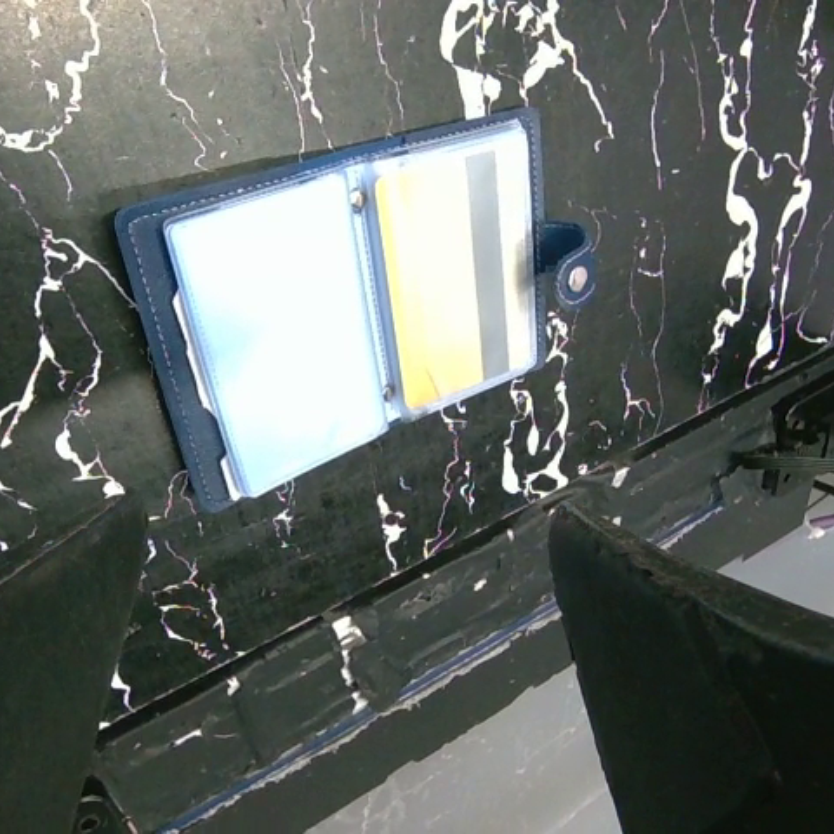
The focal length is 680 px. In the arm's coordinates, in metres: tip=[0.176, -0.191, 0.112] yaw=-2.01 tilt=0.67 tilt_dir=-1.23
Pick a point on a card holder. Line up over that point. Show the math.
Card holder: at (343, 294)
Where the gripper would land: (221, 389)
Gap right in the picture ≈ 0.046 m
Gap up in the picture ≈ 0.024 m
Picture right, in the arm's axes = (cos(yaw), sin(yaw)) = (cos(-2.01), sin(-2.01)) = (-0.425, -0.905)
Picture up, in the arm's axes = (-sin(yaw), cos(yaw)) = (0.905, -0.425)
Move = gap right * picture right + gap up * picture up = 0.046 * (-0.425, -0.905) + 0.024 * (0.905, -0.425) = (0.002, -0.052) m
Target = tip + move = (0.176, -0.191) + (0.002, -0.052) = (0.178, -0.243) m
Distance to move = sqrt(0.002^2 + (-0.052)^2) = 0.052 m
Already lined up (within 0.02 m)? 0.052 >= 0.02, so no
